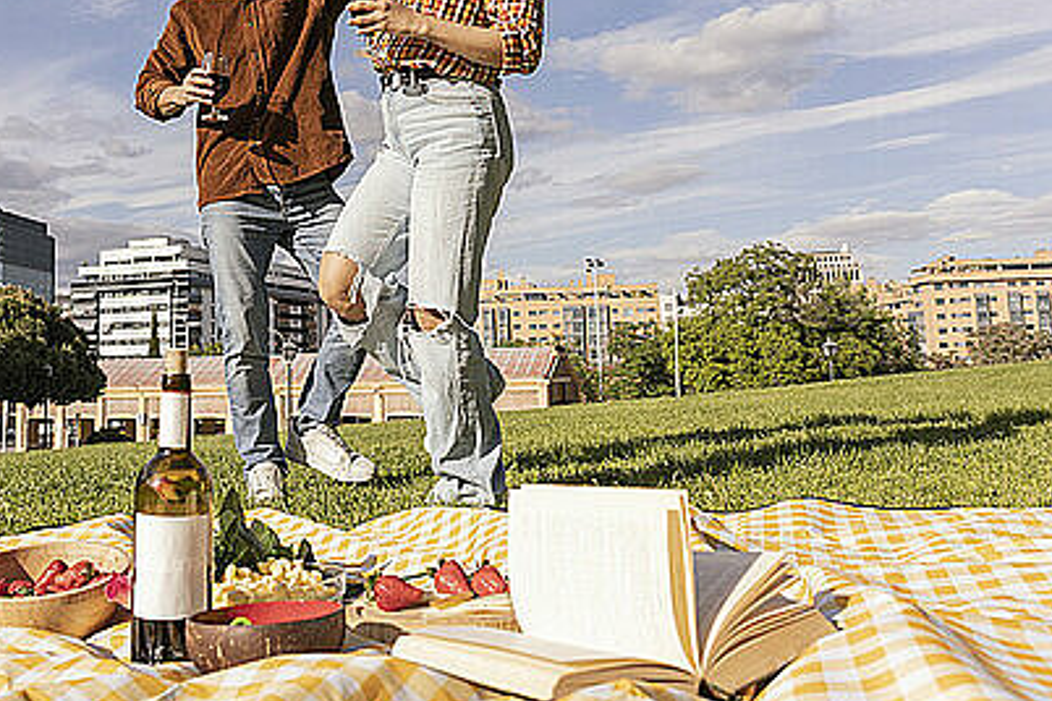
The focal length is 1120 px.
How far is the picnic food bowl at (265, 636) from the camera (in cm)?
165.7
